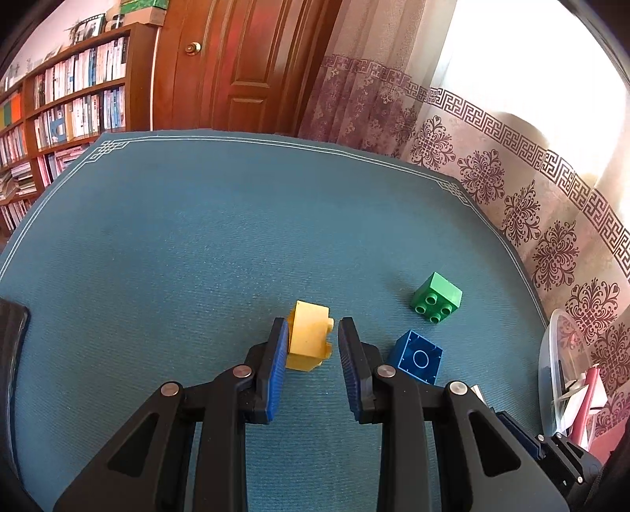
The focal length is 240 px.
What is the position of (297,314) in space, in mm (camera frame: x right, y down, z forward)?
(-7, 28, 127)

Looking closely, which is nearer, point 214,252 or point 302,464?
point 302,464

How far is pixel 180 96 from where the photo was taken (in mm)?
832

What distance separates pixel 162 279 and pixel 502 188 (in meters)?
0.592

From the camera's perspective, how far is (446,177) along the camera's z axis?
0.468 m

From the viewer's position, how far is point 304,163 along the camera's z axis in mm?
324

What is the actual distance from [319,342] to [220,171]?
0.241 metres

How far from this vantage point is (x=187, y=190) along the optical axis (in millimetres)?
231

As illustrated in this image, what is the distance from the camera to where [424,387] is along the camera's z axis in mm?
73

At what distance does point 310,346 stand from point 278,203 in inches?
6.63

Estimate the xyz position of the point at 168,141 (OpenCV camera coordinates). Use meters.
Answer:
(-0.231, -0.197, 0.305)

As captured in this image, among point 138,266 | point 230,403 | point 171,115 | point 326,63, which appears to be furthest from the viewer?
point 171,115

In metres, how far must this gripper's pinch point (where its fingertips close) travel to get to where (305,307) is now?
0.011

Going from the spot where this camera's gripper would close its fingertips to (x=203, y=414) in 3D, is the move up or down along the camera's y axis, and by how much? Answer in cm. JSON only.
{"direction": "down", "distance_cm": 1.7}

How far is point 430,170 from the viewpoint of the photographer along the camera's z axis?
464 millimetres

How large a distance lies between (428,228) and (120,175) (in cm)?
41.1

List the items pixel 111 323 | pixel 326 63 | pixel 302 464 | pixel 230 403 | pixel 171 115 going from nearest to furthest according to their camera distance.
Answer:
pixel 230 403, pixel 302 464, pixel 111 323, pixel 326 63, pixel 171 115

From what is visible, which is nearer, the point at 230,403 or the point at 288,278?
the point at 230,403

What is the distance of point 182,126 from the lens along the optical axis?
37.21 inches

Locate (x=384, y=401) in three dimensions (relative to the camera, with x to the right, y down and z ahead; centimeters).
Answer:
(2.5, 4.6, 6.9)

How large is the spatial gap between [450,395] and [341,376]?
9.0 cm

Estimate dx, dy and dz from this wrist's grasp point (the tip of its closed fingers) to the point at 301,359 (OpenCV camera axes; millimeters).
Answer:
(-5, 16, -10)

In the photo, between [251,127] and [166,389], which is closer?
[166,389]

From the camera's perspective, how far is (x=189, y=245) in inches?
7.21

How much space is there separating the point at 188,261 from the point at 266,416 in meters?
0.144

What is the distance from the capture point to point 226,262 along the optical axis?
0.594 ft

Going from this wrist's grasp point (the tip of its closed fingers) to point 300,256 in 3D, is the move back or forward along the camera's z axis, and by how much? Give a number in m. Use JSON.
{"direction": "forward", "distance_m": 0.072}
